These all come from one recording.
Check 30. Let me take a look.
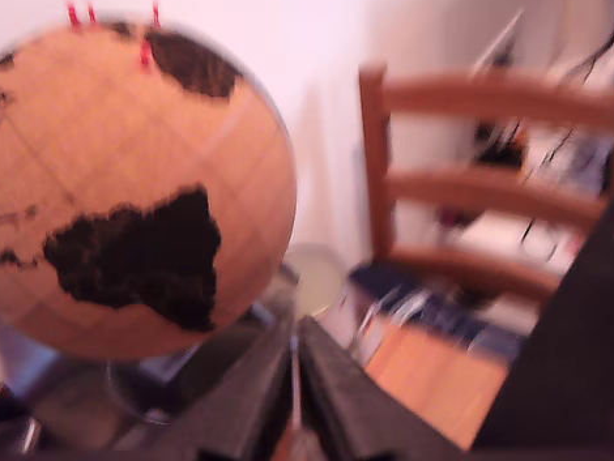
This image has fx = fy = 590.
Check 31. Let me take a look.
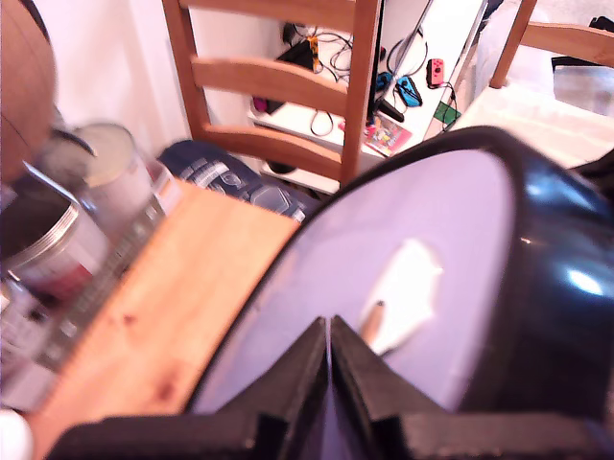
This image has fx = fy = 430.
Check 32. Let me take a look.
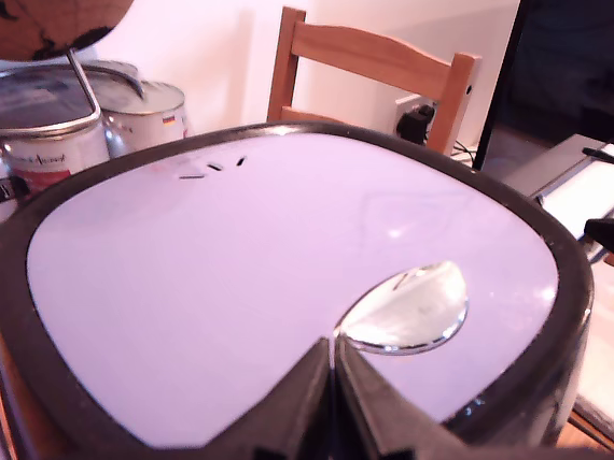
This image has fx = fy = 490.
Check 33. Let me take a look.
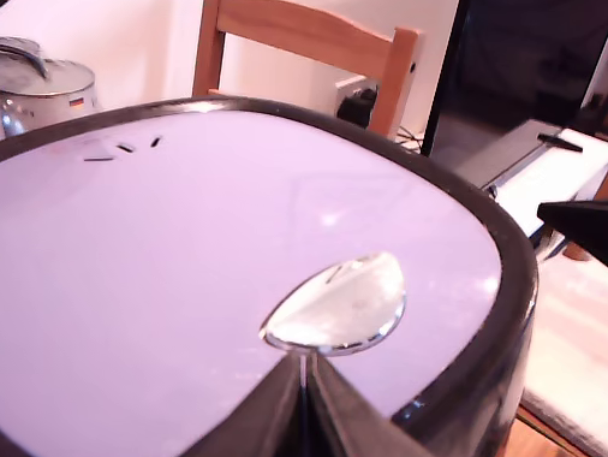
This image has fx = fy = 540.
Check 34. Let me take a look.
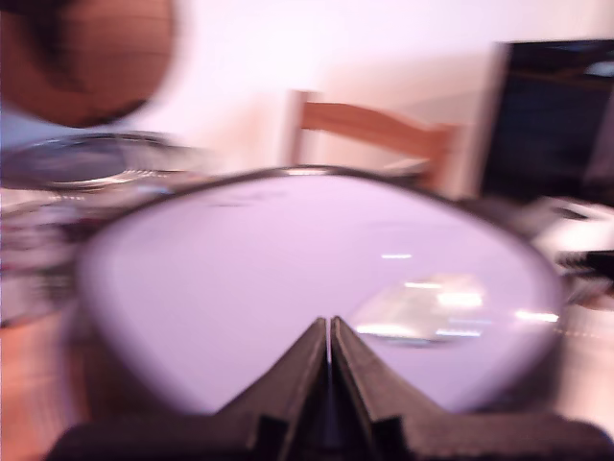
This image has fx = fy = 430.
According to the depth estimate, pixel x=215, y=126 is 823 mm from the camera.
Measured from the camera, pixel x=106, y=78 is 442 mm away.
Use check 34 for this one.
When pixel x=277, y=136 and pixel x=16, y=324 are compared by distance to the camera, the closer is pixel x=16, y=324.
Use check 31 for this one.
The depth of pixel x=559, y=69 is 1822 mm.
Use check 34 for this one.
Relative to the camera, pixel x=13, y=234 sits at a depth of 438 mm.
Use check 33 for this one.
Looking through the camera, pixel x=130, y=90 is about 872 mm away.
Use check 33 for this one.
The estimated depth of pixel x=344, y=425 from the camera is 92 mm.
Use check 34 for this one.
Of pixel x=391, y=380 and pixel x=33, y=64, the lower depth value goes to pixel x=391, y=380.
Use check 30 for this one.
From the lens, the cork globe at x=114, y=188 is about 315 mm away.
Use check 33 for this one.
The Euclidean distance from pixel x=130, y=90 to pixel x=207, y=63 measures 135 mm.
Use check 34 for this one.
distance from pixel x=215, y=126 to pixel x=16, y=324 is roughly 482 mm
